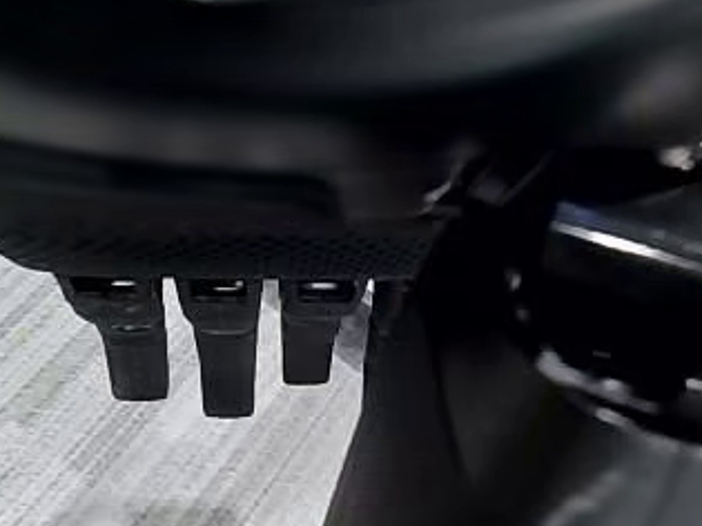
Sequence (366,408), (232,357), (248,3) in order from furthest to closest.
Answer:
(232,357)
(366,408)
(248,3)

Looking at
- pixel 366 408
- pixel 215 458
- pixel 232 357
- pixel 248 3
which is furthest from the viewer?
pixel 215 458

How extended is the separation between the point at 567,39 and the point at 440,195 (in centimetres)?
1.7

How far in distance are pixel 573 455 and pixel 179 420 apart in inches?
23.20

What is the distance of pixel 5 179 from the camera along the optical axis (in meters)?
0.062

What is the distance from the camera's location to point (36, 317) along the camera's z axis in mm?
598

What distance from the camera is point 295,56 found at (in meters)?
0.055

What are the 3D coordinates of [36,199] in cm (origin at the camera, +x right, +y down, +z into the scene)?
(-3.0, -0.6, 6.5)

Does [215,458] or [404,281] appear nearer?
[404,281]

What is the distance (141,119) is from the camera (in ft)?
0.189

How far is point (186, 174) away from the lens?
0.203 ft

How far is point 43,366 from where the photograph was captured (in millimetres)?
581

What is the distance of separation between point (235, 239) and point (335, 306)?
0.053 m

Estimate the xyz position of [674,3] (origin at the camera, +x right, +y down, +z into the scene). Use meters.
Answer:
(0.024, -0.019, 0.055)

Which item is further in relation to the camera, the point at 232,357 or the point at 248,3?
the point at 232,357

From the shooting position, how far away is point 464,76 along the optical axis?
0.057 meters

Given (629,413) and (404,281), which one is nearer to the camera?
(629,413)

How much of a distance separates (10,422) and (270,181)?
584mm

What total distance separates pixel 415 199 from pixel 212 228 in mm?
22

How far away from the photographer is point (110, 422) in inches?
22.81

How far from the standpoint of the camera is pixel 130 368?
16.7 centimetres

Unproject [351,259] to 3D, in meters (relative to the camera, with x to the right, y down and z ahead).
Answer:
(0.000, 0.000, 0.081)
